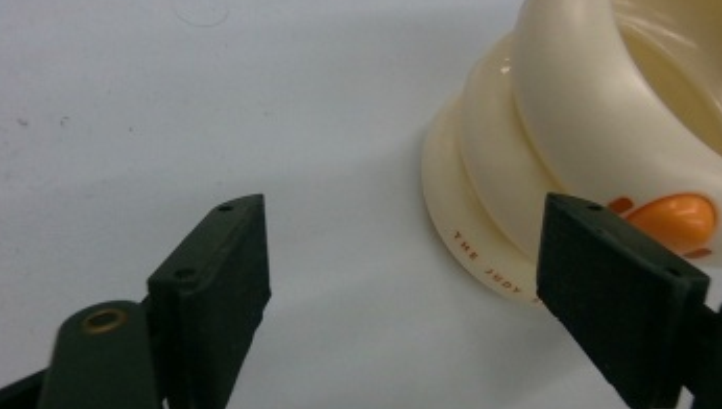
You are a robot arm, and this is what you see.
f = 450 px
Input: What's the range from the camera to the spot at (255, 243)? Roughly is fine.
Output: 93 mm
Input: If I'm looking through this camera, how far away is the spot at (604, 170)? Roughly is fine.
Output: 106 mm
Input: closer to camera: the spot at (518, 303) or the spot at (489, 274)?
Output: the spot at (489, 274)
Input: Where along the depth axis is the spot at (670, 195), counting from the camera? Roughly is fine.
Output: 101 mm
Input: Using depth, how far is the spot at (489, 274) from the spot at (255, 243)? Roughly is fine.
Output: 102 mm
